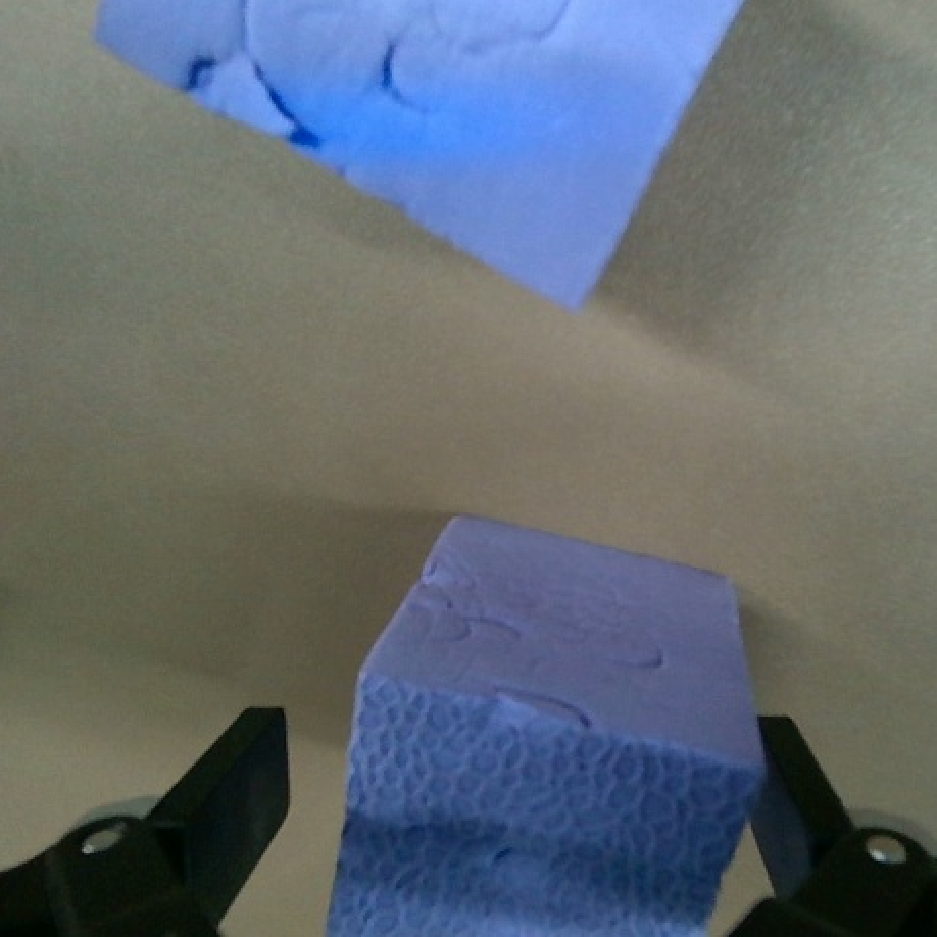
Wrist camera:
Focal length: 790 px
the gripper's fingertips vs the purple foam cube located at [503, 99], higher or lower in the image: lower
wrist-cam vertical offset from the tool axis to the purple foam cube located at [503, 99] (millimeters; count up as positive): +107
